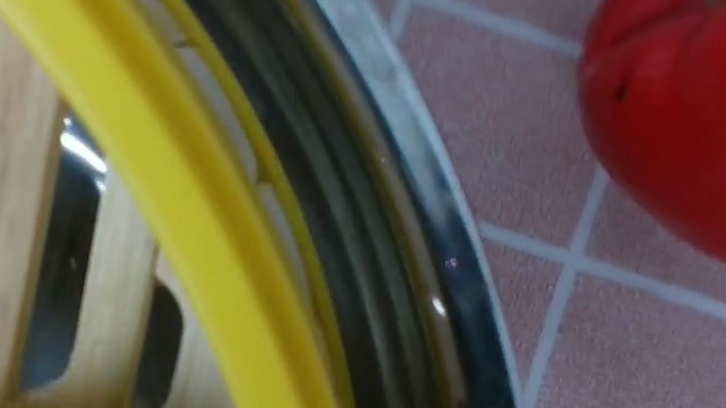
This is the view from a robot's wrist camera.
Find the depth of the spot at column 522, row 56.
The spot at column 522, row 56 has a depth from the camera of 8 inches.
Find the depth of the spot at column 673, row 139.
The spot at column 673, row 139 has a depth from the camera of 6 inches.
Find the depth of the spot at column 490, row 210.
The spot at column 490, row 210 has a depth from the camera of 8 inches.
